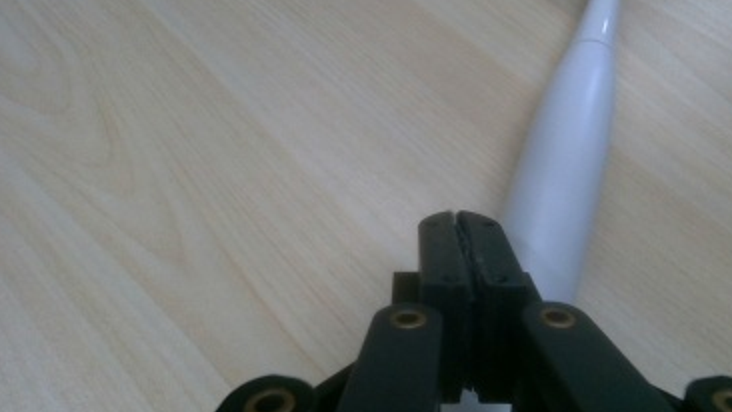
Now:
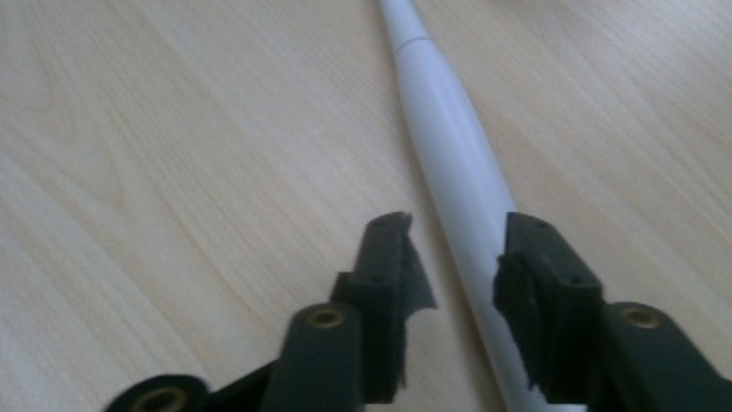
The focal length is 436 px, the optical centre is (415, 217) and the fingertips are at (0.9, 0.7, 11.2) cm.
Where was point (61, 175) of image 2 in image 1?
[119, 231]
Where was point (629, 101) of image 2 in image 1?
out of view
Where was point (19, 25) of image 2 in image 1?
[82, 82]
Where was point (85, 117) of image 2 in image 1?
[143, 168]
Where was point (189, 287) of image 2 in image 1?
[254, 348]
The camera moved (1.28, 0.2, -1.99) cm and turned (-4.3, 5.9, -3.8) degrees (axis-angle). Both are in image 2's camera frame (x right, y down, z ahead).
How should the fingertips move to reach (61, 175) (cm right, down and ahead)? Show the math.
Match in image 1: (119, 231)
Lens distortion: small, but there's too little parallax to triangulate reliably
Depth ≈ 14.6 cm
Right of the camera = (x - centre x) × depth / focal length = (61 - 415) × 14.6 / 436 = -11.9 cm
Down from the camera = (y - centre y) × depth / focal length = (175 - 217) × 14.6 / 436 = -1.4 cm
From the fingertips = (right, down, depth) - fingertips = (-11.9, -1.4, 14.6) - (0.9, 0.7, 11.2) = (-12.8, -2.1, 3.4) cm
Between the fingers? no
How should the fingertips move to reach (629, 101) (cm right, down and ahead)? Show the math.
Match in image 1: out of view, so can't triangulate
Depth ≈ 19.0 cm
Right of the camera = (x - centre x) × depth / focal length = (629 - 415) × 19.0 / 436 = 9.3 cm
Down from the camera = (y - centre y) × depth / focal length = (101 - 217) × 19.0 / 436 = -5.1 cm
From the fingertips = (right, down, depth) - fingertips = (9.3, -5.1, 19.0) - (0.9, 0.7, 11.2) = (8.4, -5.8, 7.8) cm
Between the fingers? no
